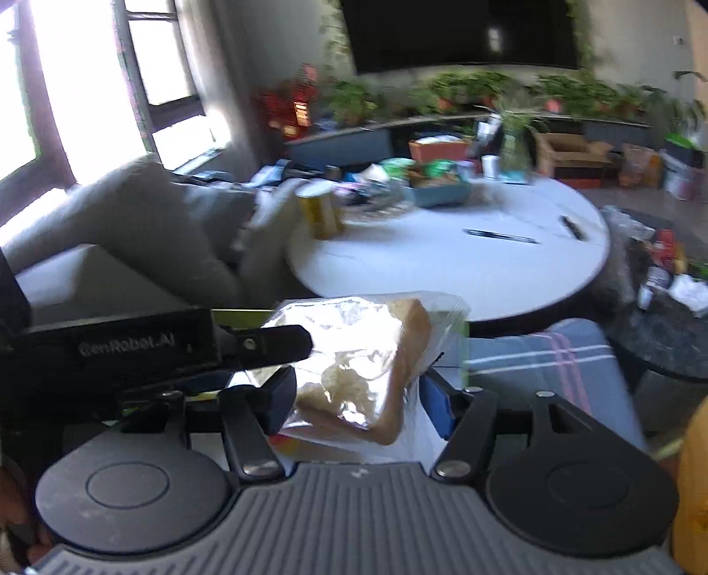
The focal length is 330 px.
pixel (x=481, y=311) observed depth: 443mm
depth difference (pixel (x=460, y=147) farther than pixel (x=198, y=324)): 723mm
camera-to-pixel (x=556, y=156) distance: 1403mm
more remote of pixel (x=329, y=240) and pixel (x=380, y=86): pixel (x=380, y=86)
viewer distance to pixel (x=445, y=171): 759mm
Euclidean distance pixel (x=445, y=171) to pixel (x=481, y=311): 458mm
